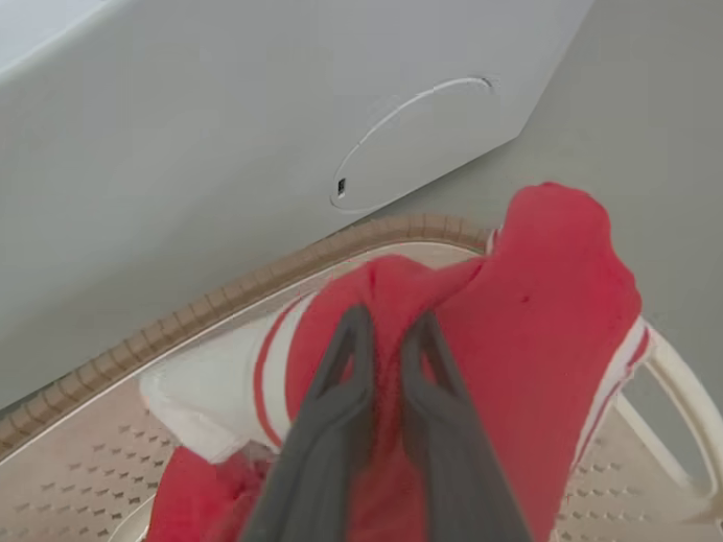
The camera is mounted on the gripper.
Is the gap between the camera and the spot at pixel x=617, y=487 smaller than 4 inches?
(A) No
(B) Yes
A
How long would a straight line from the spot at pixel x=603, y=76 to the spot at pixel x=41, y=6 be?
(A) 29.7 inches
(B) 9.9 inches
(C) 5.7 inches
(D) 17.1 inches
D
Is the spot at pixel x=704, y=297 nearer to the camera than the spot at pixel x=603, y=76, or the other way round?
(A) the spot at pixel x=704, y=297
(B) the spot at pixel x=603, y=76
A
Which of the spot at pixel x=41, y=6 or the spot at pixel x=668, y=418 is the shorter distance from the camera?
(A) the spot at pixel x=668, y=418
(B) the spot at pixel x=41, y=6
B
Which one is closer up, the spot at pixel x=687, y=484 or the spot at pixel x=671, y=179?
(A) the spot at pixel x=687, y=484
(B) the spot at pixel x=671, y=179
A
